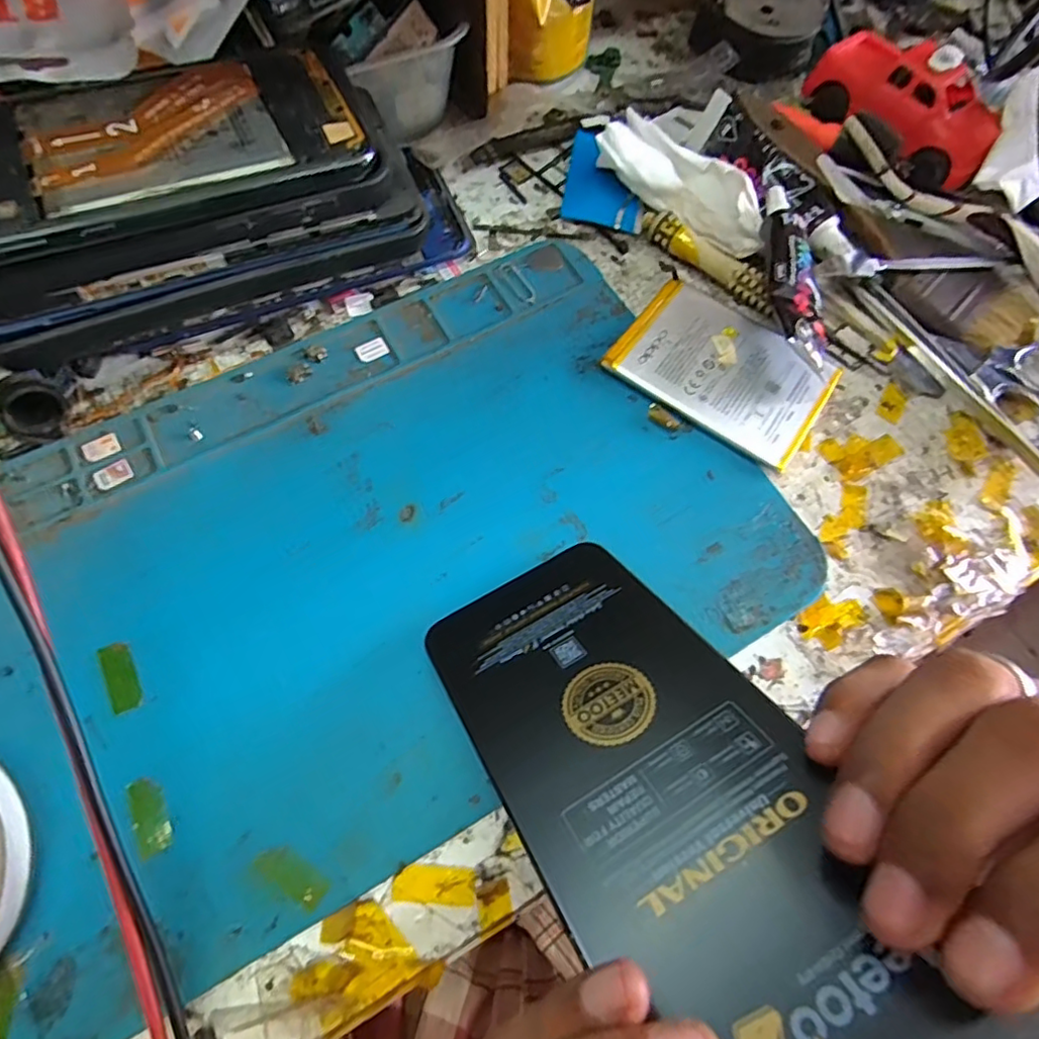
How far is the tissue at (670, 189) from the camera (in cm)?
28.1
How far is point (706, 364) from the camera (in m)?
0.251
